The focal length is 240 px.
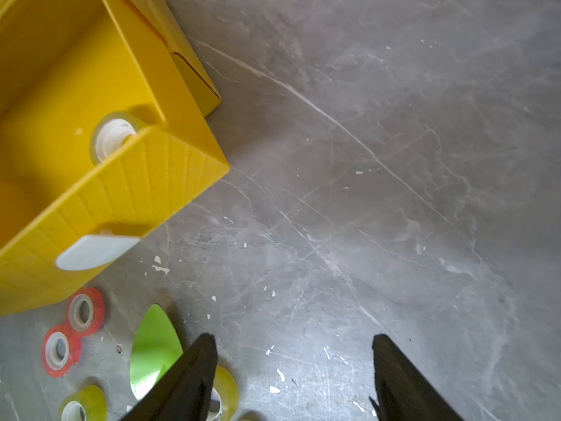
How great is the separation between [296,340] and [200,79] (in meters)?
0.243

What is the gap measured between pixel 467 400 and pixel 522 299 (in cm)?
8.1

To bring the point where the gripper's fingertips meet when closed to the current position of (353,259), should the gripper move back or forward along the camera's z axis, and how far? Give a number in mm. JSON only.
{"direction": "forward", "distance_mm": 112}

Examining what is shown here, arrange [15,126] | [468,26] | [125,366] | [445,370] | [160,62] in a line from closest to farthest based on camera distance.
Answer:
1. [160,62]
2. [445,370]
3. [468,26]
4. [15,126]
5. [125,366]

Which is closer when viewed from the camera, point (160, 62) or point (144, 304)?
point (160, 62)

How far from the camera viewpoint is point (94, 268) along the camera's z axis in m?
0.177

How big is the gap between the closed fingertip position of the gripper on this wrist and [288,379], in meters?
0.149

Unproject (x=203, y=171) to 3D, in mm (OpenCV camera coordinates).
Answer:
(-48, -23, 151)

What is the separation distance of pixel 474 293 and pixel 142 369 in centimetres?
31.9

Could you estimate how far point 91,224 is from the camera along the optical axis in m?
0.136

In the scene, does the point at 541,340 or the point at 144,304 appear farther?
the point at 144,304

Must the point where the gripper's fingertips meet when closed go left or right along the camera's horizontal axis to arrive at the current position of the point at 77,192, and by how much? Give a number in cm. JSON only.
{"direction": "left", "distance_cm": 9.7}

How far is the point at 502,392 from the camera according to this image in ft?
0.543

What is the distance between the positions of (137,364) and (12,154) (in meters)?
0.224

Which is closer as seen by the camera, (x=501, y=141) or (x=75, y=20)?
(x=501, y=141)

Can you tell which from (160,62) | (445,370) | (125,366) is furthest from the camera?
(125,366)

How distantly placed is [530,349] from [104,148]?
1.108 ft

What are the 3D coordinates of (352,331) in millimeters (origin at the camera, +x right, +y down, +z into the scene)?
(63, 97, 201)

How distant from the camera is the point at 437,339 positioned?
181mm

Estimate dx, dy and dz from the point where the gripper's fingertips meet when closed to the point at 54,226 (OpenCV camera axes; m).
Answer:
(-0.117, -0.043, 0.028)

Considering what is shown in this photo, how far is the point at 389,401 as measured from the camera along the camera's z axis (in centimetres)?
7.7

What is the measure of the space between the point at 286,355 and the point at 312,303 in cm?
5.1

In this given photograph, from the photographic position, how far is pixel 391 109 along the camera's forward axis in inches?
8.35

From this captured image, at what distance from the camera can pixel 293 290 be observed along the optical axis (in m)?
0.220

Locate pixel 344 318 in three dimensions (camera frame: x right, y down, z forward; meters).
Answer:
(0.056, 0.088, 0.204)

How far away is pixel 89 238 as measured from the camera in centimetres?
13.3

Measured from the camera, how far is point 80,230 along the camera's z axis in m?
0.135
